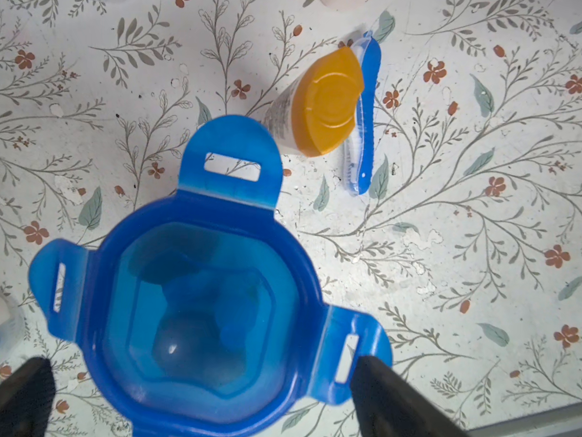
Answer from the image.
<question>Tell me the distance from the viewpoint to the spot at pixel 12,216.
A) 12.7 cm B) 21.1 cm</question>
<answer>B)</answer>
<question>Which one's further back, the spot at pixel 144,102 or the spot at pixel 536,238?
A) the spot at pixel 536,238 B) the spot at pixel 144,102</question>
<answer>A)</answer>
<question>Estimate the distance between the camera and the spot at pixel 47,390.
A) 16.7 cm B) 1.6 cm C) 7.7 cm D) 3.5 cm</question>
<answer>C)</answer>
